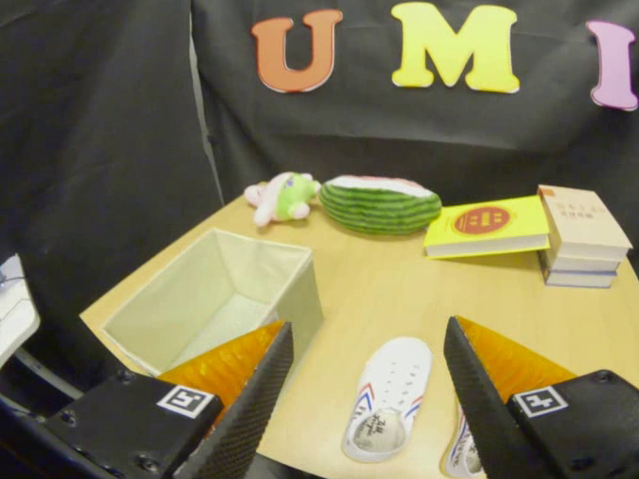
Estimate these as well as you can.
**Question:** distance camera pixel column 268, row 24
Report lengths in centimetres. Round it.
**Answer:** 82 cm

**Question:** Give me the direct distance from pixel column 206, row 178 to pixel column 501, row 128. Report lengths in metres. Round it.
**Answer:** 1.13 m

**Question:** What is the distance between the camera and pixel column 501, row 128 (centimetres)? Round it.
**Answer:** 70 cm

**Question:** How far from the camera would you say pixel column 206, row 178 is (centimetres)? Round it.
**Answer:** 124 cm

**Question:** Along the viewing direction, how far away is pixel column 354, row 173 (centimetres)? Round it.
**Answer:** 99 cm

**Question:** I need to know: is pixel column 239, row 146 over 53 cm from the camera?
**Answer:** Yes

